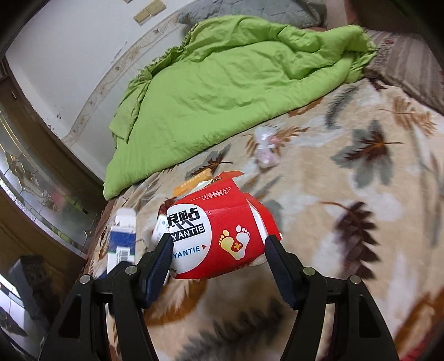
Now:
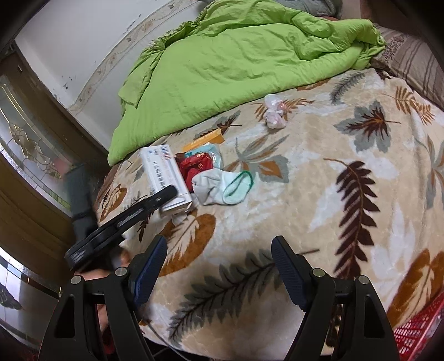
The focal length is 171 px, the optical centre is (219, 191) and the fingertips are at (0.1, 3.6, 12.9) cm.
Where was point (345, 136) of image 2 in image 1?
[343, 170]
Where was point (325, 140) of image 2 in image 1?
[322, 178]
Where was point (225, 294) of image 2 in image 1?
[220, 349]
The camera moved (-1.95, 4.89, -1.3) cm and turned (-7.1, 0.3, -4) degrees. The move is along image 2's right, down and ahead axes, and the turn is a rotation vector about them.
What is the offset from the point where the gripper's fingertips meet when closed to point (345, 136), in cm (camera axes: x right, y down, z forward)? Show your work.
In image 1: (343, 170)
Lens distortion: too large to triangulate
Depth ≈ 21.7 cm
Right of the camera ≈ 21.1 cm
Down from the camera ≈ -9.4 cm
Offset = (right, down, depth) - fingertips = (21.1, -9.4, 21.7) - (0.1, 3.6, 12.9) = (21.0, -13.0, 8.8) cm
Is that point where the fingertips would close? no
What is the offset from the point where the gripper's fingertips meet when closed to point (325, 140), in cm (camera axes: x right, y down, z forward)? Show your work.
In image 1: (322, 178)
Lens distortion: too large to triangulate
Depth ≈ 23.3 cm
Right of the camera ≈ 17.7 cm
Down from the camera ≈ -8.5 cm
Offset = (right, down, depth) - fingertips = (17.7, -8.5, 23.3) - (0.1, 3.6, 12.9) = (17.6, -12.1, 10.4) cm
Is that point where the fingertips would close? no
